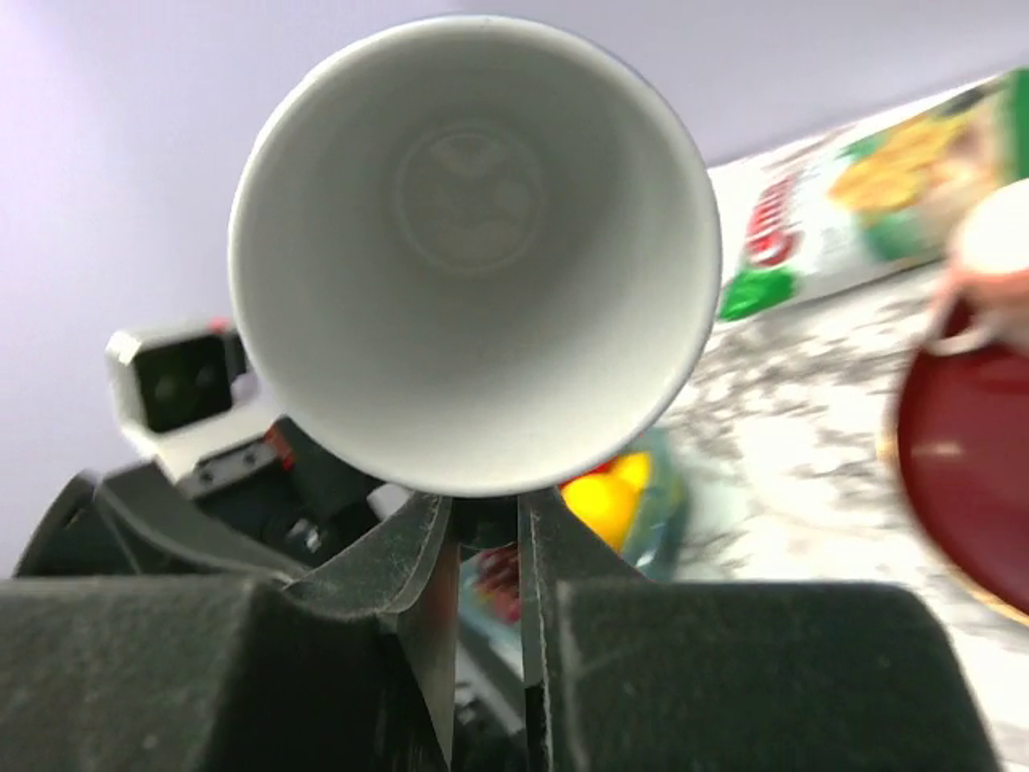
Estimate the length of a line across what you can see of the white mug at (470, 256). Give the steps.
Actual size: about 6.5 cm
Opposite edges: (229, 256), (719, 256)
Size in pixels = 719 - 229 = 490 px
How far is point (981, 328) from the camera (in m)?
0.44
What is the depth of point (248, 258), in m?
0.08
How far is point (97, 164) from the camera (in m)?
0.68
